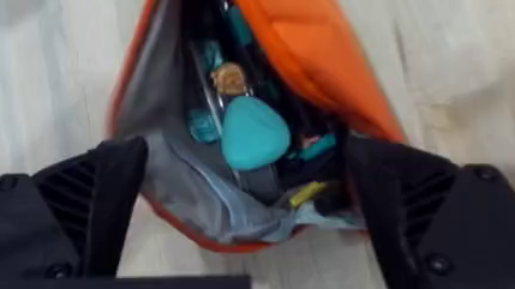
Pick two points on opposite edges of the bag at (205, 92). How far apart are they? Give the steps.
Actual size ≈ 12.0 cm
Edges: (117, 136), (346, 22)
Size in the image = sqrt((346 - 117)^2 + (136 - 22)^2) = 256 px
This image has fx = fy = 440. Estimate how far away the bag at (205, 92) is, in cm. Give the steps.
Depth = focal length * actual size / size in the image = 440 * 12.0 / 256 = 20.6 cm
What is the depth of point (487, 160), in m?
0.238
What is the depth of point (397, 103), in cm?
25.3
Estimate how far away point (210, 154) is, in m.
0.252
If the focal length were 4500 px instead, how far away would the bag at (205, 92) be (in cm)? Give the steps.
Depth = focal length * actual size / size in the image = 4500 * 12.0 / 256 = 210.9 cm
